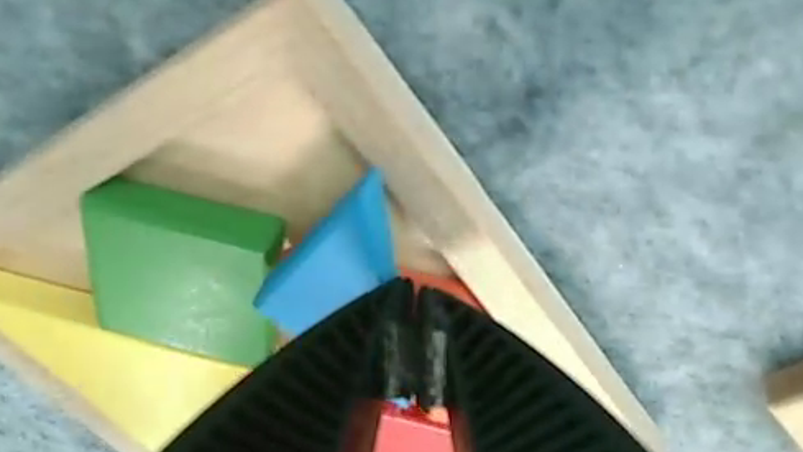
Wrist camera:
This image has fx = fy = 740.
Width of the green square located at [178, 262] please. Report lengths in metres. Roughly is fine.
Approximately 0.03 metres
